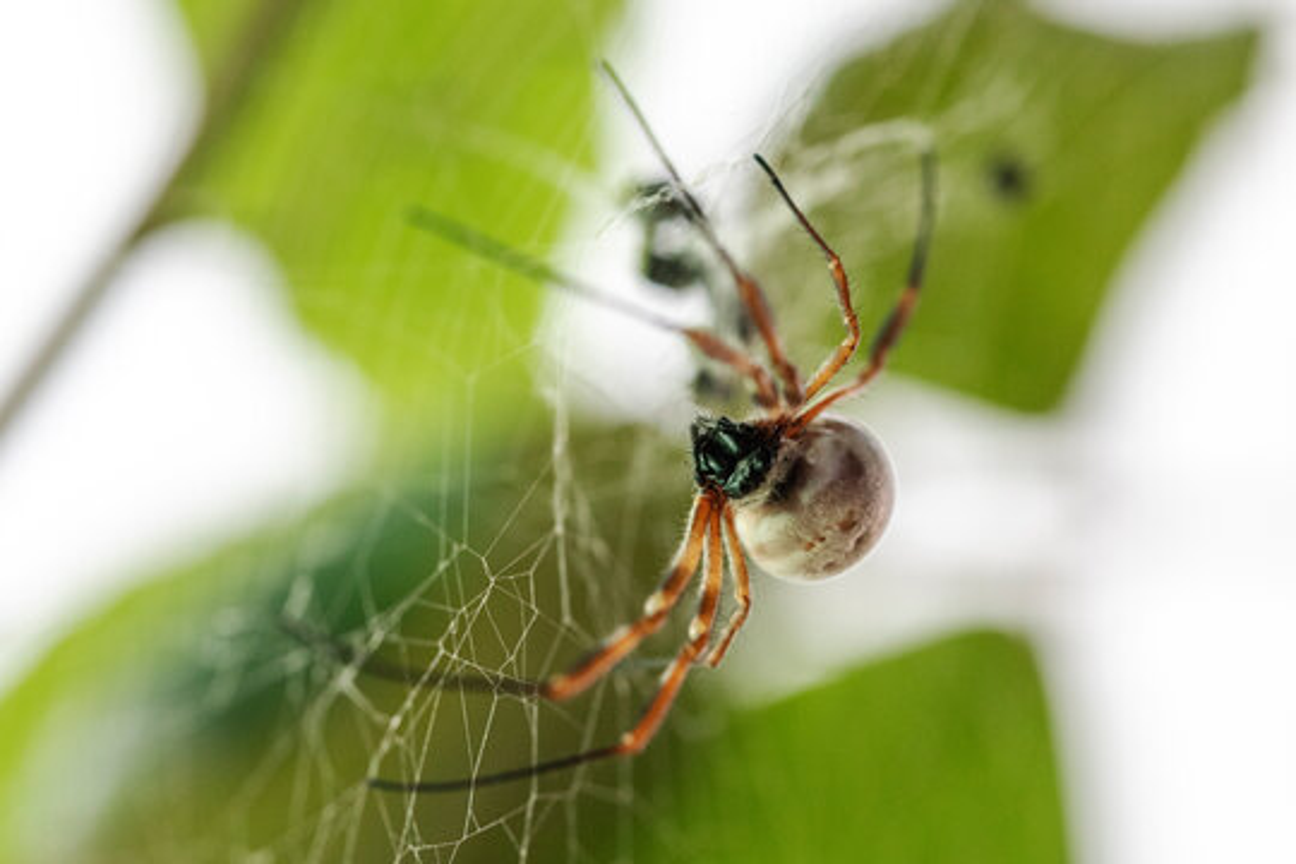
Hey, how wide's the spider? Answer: 3.4 centimetres
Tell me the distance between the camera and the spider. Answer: 11.7 centimetres
